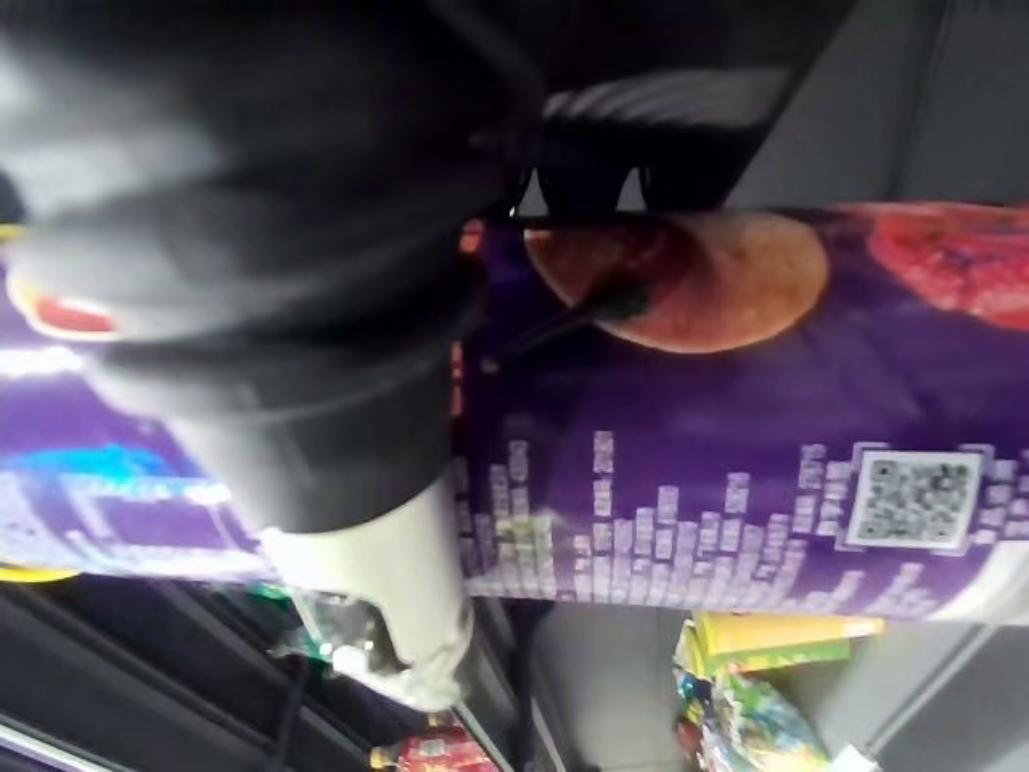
| the purple chips can @ (724, 404) camera depth (inches) | 3 |
| the square scan code @ (917, 500) range from camera (inches) | 3 |
